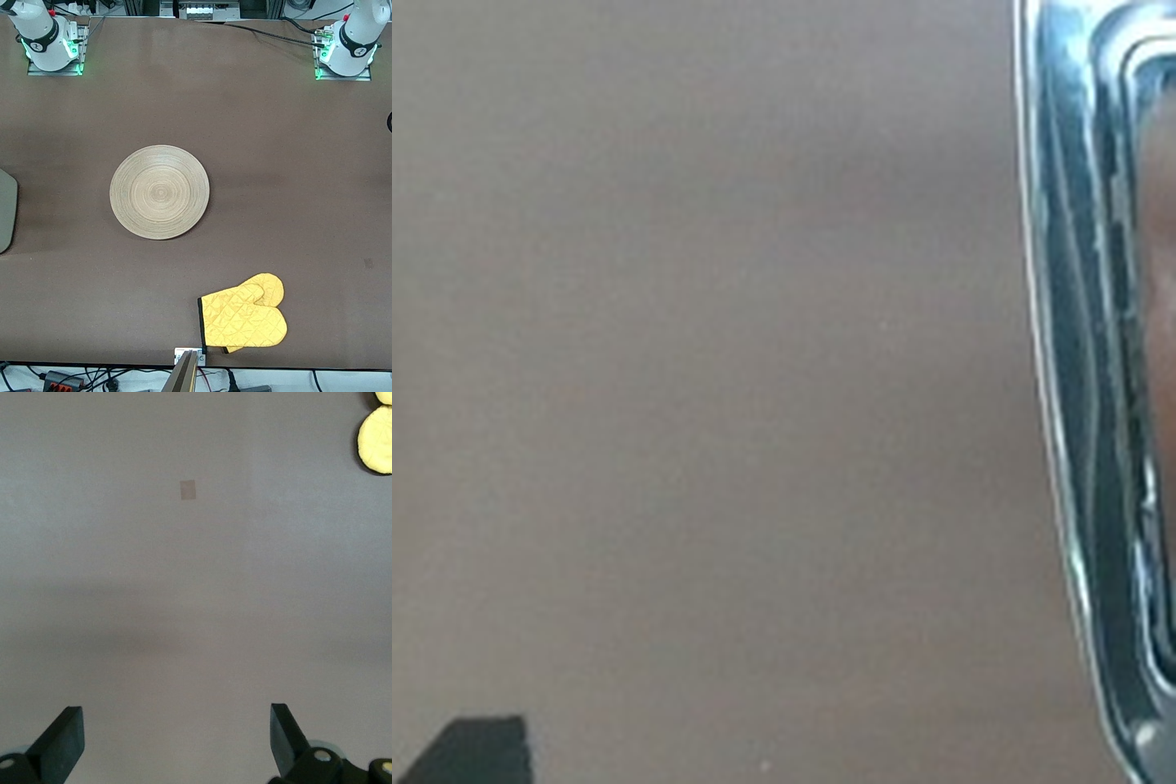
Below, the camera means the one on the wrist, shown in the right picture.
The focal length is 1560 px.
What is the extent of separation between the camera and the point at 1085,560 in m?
0.370

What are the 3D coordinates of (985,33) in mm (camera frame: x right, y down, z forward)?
(66, -120, 512)

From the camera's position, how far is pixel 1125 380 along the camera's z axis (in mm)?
350

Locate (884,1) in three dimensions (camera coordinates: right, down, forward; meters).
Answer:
(0.033, -0.131, 0.517)

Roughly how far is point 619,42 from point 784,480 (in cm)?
16.4

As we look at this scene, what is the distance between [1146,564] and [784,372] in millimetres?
222

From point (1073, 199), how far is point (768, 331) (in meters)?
0.228

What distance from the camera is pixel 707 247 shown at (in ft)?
1.826

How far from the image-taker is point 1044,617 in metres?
0.567

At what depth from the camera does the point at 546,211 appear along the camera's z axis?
0.566m

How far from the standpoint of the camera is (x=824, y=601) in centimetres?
58.4

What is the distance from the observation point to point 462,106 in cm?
56.3

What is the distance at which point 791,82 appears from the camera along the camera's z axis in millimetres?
533

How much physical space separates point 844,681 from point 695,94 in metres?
0.219

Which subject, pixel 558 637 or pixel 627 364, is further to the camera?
pixel 558 637

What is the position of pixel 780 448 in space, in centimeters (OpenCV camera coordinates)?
(0.0, 1.9, 57.1)

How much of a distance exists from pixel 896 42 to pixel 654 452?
171 mm

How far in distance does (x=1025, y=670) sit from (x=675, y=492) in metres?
0.141

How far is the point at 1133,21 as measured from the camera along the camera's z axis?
330mm
